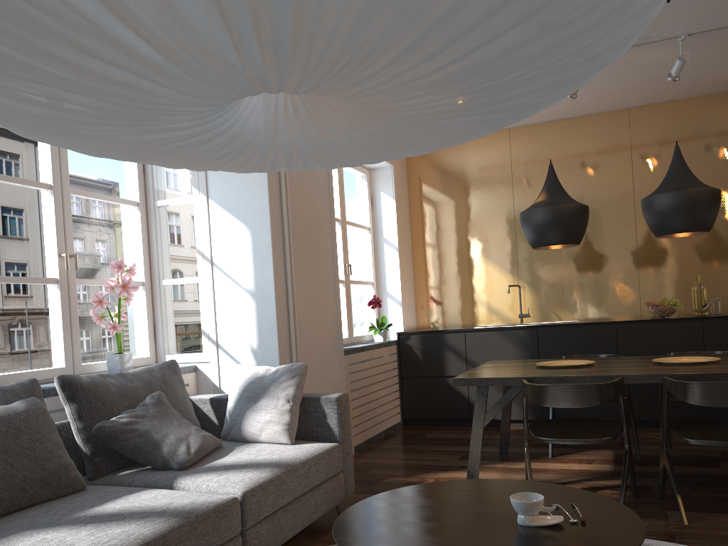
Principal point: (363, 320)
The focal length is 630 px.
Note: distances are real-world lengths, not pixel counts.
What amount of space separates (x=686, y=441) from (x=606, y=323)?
2347mm

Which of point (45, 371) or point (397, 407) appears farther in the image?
point (397, 407)

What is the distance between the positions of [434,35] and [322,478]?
8.17 ft

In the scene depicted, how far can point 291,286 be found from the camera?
401 centimetres

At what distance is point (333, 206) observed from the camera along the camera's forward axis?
15.5 feet

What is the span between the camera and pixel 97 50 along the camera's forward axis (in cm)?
87

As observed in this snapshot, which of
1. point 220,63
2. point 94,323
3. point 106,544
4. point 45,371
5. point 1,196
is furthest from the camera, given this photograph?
point 94,323

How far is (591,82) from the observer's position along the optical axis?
497cm

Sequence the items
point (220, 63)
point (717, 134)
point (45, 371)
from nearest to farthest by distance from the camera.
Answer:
point (220, 63) → point (45, 371) → point (717, 134)

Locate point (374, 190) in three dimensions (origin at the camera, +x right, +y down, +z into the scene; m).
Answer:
(0.10, -1.27, 6.15)

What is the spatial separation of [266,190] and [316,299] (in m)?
0.87

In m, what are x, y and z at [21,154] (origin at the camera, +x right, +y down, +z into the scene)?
(-25.41, -12.29, 46.66)

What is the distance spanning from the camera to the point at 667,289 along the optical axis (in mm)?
5625

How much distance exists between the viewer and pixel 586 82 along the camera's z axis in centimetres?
132

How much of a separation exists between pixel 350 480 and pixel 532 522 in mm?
1811

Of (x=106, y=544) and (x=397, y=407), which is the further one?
(x=397, y=407)

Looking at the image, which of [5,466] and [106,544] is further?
[5,466]

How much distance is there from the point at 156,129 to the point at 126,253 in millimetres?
23664

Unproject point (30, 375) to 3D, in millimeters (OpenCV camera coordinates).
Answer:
(-1772, 295, 3345)

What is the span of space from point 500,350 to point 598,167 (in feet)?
6.43

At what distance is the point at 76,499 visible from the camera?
2.38 m

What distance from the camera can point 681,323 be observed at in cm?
496

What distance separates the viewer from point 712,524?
114 inches
